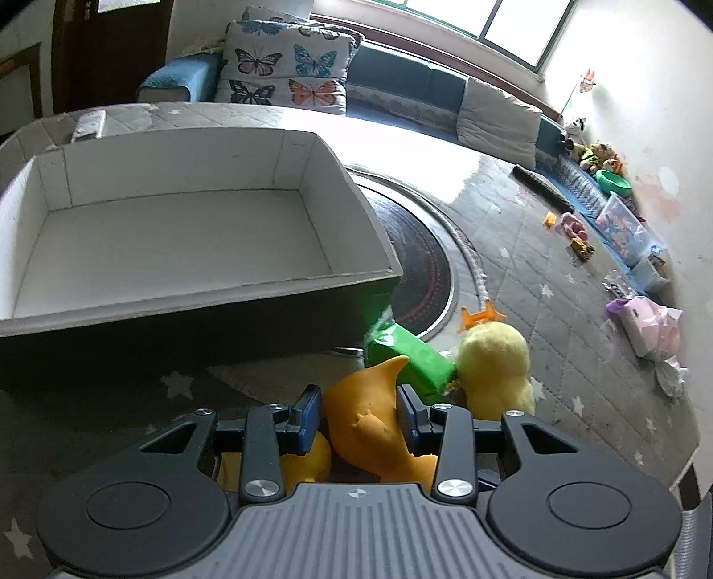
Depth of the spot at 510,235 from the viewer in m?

0.41

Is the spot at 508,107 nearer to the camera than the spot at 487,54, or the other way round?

spot at 508,107

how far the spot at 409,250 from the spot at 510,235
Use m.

0.19

